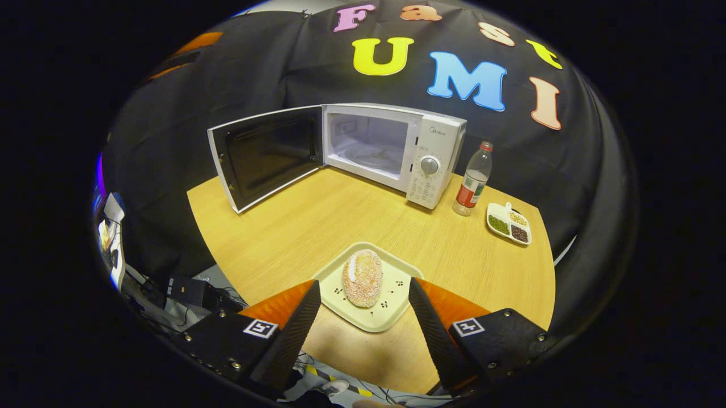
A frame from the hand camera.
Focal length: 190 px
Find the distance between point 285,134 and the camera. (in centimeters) about 39.8 centimeters
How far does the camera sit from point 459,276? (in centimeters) about 28.2 centimeters
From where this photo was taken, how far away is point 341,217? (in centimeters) about 40.4 centimeters
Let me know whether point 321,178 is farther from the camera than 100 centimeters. nope
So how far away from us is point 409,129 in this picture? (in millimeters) about 369 millimeters
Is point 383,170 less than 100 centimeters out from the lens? yep
